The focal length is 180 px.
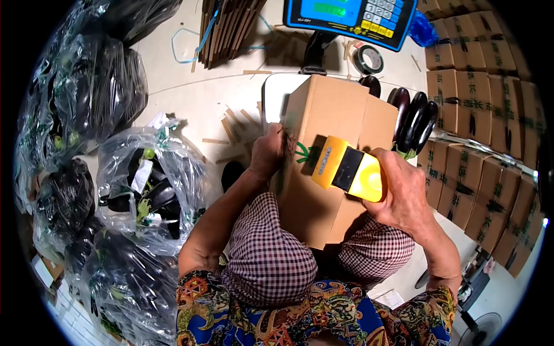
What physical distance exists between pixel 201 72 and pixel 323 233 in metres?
0.57

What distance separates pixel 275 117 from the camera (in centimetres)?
45.4

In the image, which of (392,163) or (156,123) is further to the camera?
(156,123)

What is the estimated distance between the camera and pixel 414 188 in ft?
0.59

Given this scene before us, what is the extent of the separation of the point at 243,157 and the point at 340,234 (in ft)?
1.25

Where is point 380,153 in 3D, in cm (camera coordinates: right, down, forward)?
(12.5, -2.8, 20.1)

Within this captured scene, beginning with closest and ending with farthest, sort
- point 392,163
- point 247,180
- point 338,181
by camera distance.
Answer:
1. point 392,163
2. point 338,181
3. point 247,180

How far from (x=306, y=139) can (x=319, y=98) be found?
0.221 ft

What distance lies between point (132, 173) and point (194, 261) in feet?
1.47

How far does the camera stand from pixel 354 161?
0.21m

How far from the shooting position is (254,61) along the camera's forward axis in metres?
0.47

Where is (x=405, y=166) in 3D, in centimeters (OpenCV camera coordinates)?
(16.3, -1.1, 19.3)

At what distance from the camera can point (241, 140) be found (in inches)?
21.54

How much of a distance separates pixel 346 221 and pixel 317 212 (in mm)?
81

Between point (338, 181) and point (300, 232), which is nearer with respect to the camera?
point (338, 181)

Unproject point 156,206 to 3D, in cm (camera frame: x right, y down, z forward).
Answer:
(-38.1, 9.6, 43.1)

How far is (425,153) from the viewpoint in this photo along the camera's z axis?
0.60 metres

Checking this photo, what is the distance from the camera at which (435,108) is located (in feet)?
1.57

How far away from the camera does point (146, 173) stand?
0.45 m

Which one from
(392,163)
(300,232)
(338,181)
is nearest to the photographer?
(392,163)

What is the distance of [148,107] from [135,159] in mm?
192

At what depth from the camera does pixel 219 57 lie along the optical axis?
16.81 inches
